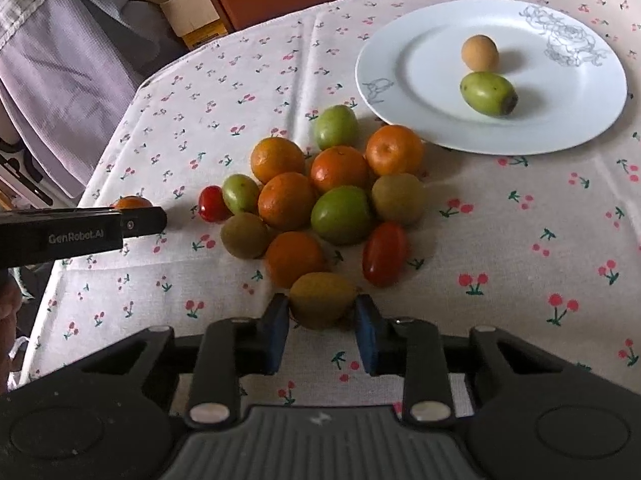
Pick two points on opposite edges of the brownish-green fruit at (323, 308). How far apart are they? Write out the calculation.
Actual size ≈ 2.3 cm
Endpoints: (323, 272), (323, 329)
Size in pixels = 329 − 272 = 57 px
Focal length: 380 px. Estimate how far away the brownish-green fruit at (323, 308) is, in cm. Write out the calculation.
Depth = focal length × actual size ÷ size in pixels = 380 × 2.3 ÷ 57 = 15.3 cm
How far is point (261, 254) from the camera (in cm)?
21.3
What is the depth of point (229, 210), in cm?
23.8
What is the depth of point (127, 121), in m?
0.396
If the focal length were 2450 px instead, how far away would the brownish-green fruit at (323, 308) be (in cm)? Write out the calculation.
Depth = focal length × actual size ÷ size in pixels = 2450 × 2.3 ÷ 57 = 98.9 cm
